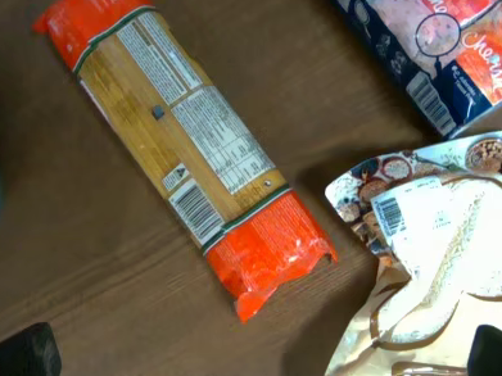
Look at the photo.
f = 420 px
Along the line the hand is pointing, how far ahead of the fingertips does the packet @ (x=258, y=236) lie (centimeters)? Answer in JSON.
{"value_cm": 19}

